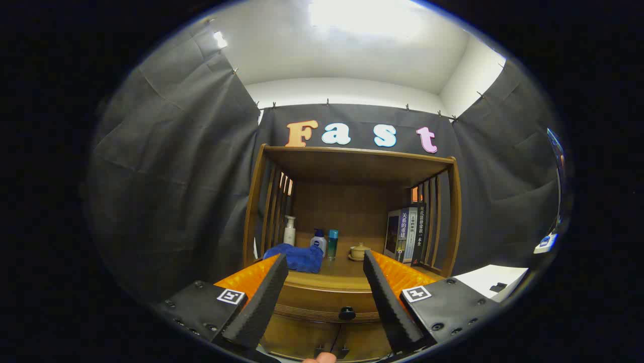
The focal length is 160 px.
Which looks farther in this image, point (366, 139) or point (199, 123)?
point (366, 139)

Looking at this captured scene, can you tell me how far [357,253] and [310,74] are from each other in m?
2.614

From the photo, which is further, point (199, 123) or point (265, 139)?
point (265, 139)

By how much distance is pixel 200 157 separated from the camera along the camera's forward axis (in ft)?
2.360

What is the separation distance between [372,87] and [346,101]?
0.605m

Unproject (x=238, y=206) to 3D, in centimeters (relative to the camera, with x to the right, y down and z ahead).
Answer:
(-65.3, 20.6, 105.9)

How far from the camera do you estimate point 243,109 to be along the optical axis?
3.568 feet

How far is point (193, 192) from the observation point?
2.193ft

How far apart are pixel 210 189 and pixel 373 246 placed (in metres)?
0.984

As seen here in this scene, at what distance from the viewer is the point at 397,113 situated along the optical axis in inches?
55.54

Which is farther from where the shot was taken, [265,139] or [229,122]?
[265,139]

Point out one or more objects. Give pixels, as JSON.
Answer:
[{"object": "drawer knob", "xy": [346, 313]}]

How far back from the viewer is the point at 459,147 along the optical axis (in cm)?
121.2

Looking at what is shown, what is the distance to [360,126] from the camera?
4.491ft

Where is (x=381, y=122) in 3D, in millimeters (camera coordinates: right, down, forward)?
(522, -649, 1377)

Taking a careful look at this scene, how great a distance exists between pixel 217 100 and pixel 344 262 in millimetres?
1299

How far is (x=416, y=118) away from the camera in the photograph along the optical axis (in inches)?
54.35

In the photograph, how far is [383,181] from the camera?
65.1cm
